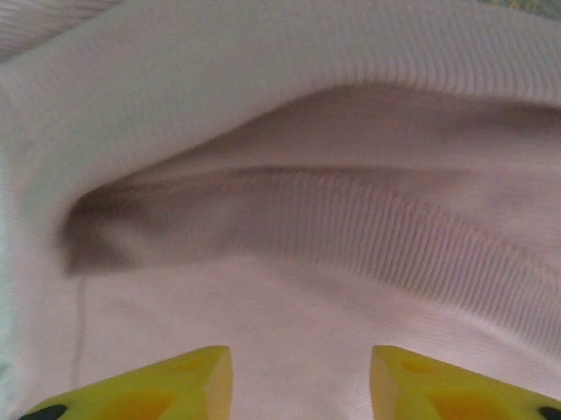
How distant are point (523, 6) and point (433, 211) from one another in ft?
0.165

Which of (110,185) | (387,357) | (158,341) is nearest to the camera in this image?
(387,357)

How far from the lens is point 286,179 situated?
108 millimetres

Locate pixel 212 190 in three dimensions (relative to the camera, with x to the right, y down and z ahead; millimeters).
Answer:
(-19, -5, 113)

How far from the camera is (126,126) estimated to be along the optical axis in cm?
10.1

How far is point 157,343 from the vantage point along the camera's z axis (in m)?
0.140

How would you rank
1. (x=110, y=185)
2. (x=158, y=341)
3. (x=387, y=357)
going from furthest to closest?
(x=158, y=341), (x=110, y=185), (x=387, y=357)

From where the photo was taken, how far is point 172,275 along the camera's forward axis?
12.6 cm

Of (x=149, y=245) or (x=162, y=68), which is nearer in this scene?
(x=162, y=68)

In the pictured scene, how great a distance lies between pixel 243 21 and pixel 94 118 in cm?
4.5

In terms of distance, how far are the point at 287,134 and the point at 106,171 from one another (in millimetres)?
46

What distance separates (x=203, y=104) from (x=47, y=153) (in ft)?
0.164

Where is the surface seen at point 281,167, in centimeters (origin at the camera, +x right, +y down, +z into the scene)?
(0.0, -1.1, 10.7)

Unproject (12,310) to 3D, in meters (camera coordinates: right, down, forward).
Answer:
(-0.094, 0.035, 0.142)

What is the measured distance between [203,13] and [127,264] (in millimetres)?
76

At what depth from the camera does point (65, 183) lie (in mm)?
107

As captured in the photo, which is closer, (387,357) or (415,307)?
(387,357)

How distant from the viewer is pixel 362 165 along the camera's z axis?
10.4cm

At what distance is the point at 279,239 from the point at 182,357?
45mm

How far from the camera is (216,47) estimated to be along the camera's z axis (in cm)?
9.5

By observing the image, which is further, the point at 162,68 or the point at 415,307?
the point at 415,307

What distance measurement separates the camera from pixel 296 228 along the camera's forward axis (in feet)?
0.373

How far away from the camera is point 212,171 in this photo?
0.109 meters
